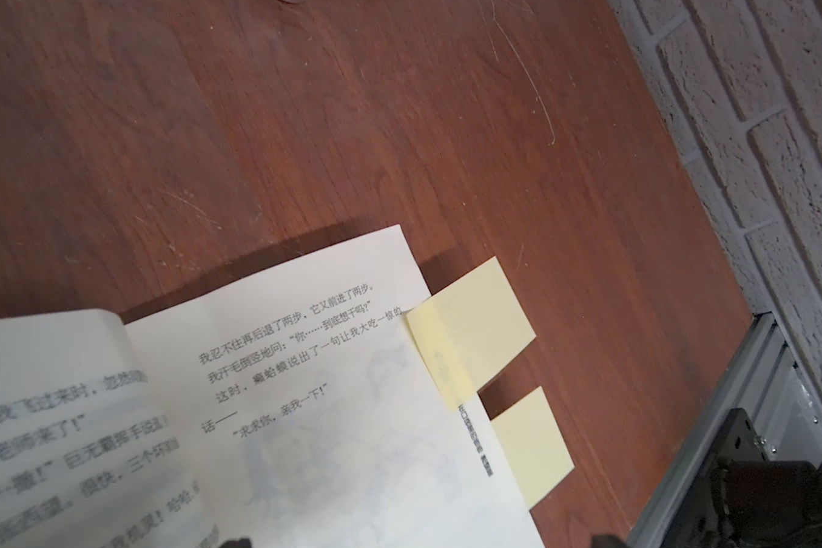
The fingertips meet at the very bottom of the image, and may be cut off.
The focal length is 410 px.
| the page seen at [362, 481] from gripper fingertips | 3.8 in. |
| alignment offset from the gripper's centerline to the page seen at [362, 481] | Left 1.1 in and down 2.3 in. |
